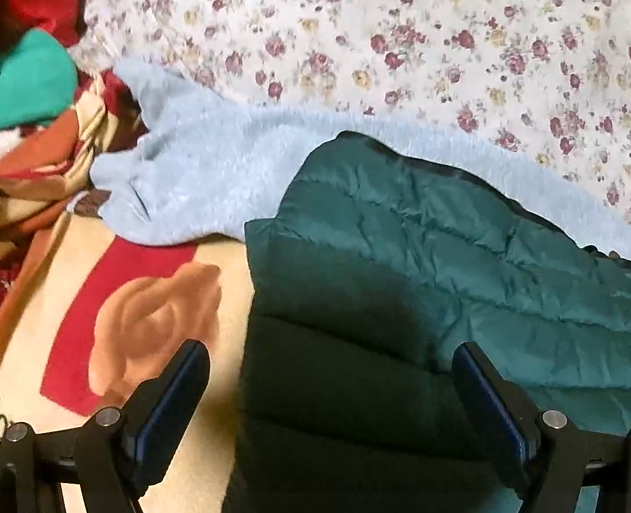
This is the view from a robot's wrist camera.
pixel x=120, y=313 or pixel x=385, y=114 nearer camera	pixel x=120, y=313
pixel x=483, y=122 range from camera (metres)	0.383
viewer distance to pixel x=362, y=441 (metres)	0.118
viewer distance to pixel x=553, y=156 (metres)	0.378
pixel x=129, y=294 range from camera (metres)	0.242
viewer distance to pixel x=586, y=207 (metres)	0.365
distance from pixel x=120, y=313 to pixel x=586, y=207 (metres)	0.528
